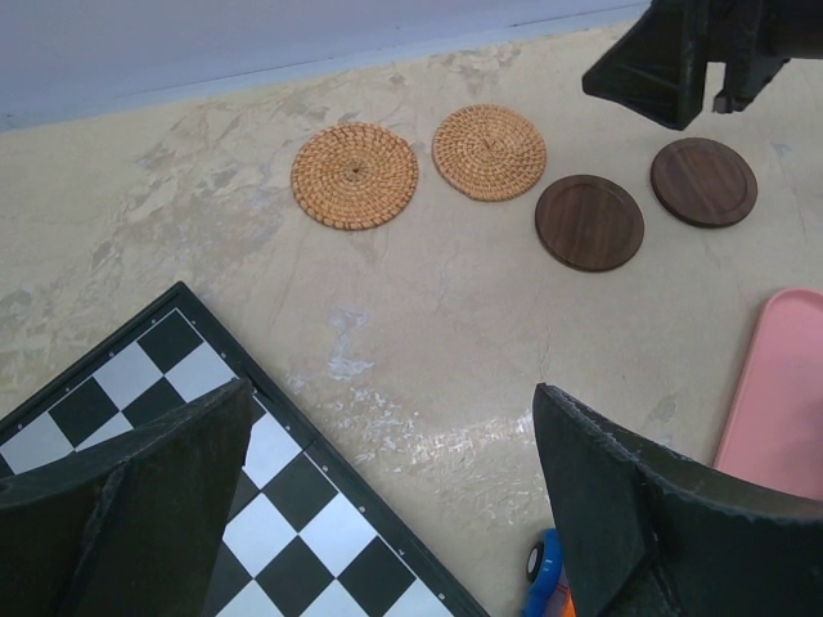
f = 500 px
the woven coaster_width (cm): 10.7
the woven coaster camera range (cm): 42.4
